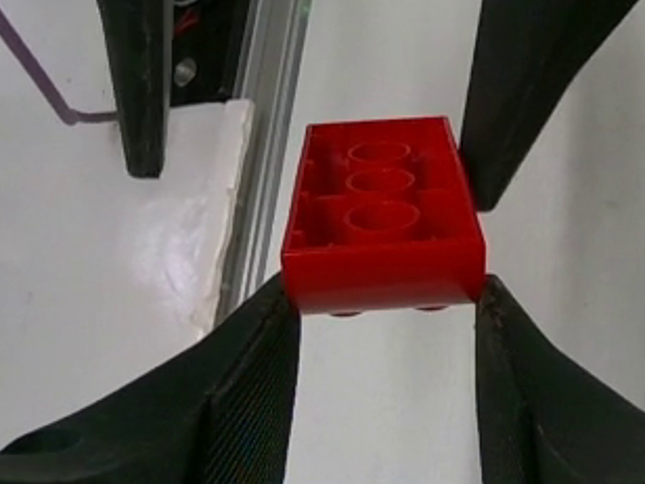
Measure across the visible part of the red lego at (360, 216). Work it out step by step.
True size ≈ 3.2 cm
Edges: (289, 222), (475, 208)
Apparent size = √((475 - 289)² + (222 - 208)²) = 187 px
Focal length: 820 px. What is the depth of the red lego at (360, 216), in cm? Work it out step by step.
Distance from the camera = focal length · true size / apparent size = 820 · 3.2 / 187 = 14.0 cm
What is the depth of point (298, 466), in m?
0.422
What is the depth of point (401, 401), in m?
0.401
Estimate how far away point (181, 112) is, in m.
0.548
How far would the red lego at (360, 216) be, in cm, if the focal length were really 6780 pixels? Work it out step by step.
Distance from the camera = focal length · true size / apparent size = 6780 · 3.2 / 187 = 116.0 cm
